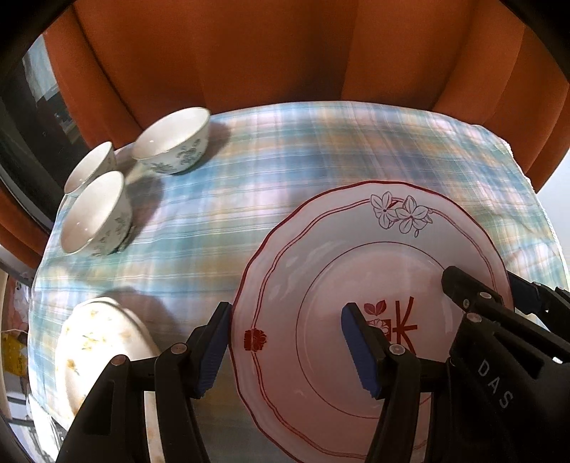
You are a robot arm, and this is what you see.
Which is the more distant of the surface at (166, 116) and the surface at (246, 106)?
the surface at (246, 106)
Which is the more distant of the surface at (297, 420) and the surface at (336, 320)?
the surface at (336, 320)
Which is the more distant of the surface at (197, 150) and the surface at (299, 134)?
the surface at (299, 134)
